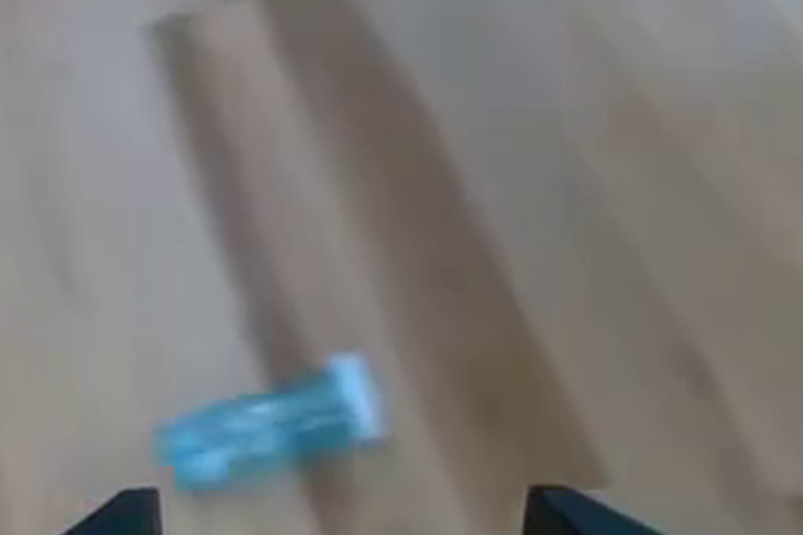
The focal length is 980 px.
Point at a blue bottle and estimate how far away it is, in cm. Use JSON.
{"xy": [257, 434], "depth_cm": 29.6}
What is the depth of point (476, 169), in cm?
34.0
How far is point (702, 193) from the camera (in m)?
0.327
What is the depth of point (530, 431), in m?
0.298
